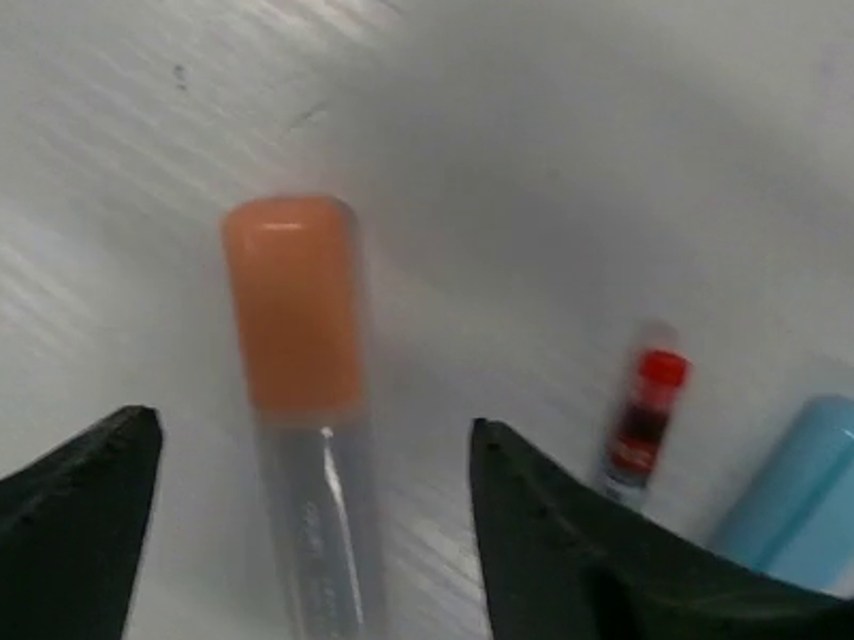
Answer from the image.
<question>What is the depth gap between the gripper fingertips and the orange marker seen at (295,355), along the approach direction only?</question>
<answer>0.8 inches</answer>
